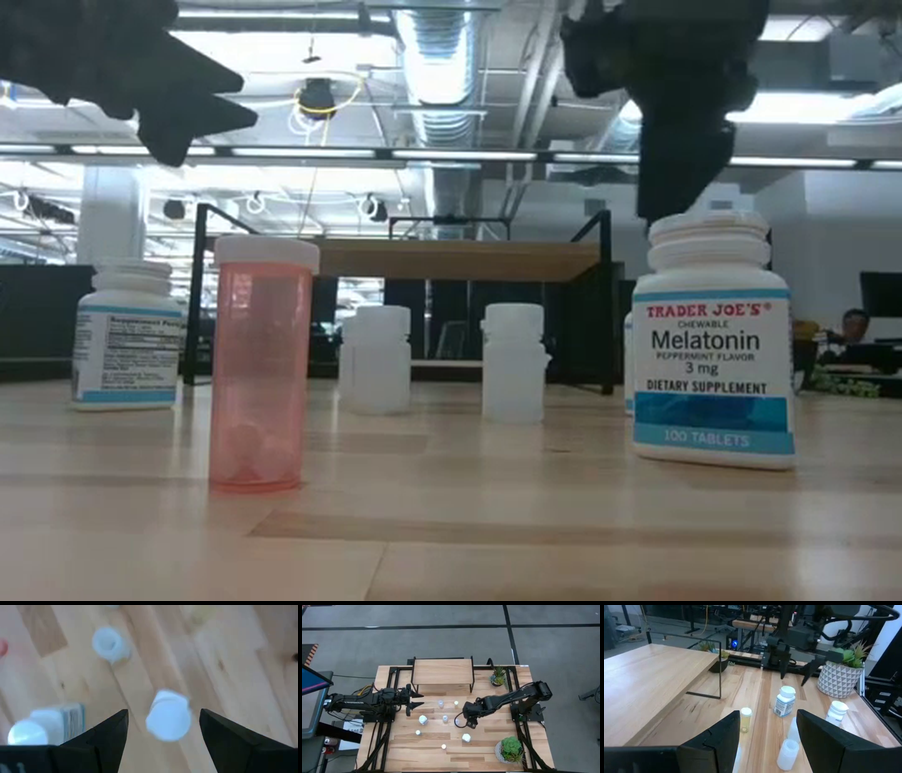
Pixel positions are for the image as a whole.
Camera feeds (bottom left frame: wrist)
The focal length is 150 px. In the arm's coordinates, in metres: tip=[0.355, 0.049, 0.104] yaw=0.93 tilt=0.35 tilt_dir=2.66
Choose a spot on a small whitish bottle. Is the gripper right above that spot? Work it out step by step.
Small whitish bottle: pixel (168, 720)
Spot straight below the gripper: (164, 710)
Offset right in the picture ≈ 0.004 m
Offset up in the picture ≈ -0.011 m
Picture right, in the arm's axes = (cos(yaw), sin(yaw)) = (cos(0.93), sin(0.93)) = (0.598, 0.802)
Picture up, in the arm's axes = (-sin(yaw), cos(yaw)) = (-0.802, 0.598)
Move = offset right × picture right + offset up × picture up = 0.004 × (0.598, 0.802) + (-0.011) × (-0.802, 0.598) = (0.011, -0.003) m
New position = tip + move = (0.355, 0.049) + (0.011, -0.003) = (0.366, 0.046) m
Distance to move = √(0.011² + (-0.003)²) = 0.011 m
Lined up (within 0.02 m)? 0.011 < 0.02, so yes
